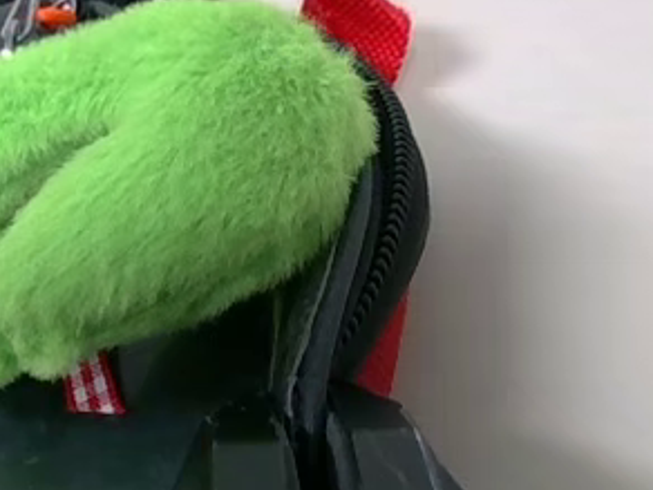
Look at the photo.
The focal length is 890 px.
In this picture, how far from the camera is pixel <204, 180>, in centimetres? 8.8cm.
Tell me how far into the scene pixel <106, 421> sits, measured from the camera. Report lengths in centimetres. 10.5cm.
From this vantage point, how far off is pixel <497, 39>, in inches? 7.4in.
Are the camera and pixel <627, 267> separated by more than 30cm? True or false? False.
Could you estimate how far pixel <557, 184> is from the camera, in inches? 6.2in.
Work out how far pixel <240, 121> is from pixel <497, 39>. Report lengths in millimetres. 109mm.
